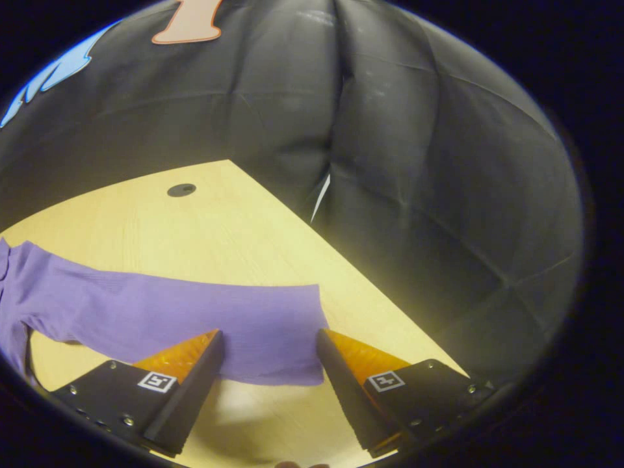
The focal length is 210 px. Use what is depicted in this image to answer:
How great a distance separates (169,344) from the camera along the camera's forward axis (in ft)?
0.350

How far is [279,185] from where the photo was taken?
547 millimetres

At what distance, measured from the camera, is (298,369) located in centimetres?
11.6

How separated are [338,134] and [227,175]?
0.291 m

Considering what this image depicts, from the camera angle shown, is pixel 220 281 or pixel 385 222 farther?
pixel 385 222

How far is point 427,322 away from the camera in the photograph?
44.0cm

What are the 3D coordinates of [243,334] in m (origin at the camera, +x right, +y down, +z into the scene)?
(-0.048, 0.085, 0.132)

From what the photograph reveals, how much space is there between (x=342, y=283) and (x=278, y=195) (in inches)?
16.85

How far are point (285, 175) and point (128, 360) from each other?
21.21 inches

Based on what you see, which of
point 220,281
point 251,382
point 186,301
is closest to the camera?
point 251,382

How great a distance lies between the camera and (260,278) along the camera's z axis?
17.9cm

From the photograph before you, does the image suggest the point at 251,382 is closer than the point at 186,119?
Yes

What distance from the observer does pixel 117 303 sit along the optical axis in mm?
115

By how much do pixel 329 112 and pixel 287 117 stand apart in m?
0.110

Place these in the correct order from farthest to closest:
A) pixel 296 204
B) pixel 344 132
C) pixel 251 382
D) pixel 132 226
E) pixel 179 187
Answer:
1. pixel 296 204
2. pixel 344 132
3. pixel 179 187
4. pixel 132 226
5. pixel 251 382

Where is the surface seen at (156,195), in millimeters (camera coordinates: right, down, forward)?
(-251, -75, 268)

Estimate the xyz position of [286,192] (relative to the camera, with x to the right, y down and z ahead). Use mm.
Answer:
(-69, -130, 568)

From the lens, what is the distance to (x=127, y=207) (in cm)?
22.9

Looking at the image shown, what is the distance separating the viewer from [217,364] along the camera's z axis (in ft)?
0.321

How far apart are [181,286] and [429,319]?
546 millimetres

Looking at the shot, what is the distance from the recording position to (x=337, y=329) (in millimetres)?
152

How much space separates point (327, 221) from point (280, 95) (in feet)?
1.305

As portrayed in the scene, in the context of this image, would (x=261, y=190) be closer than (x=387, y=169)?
Yes
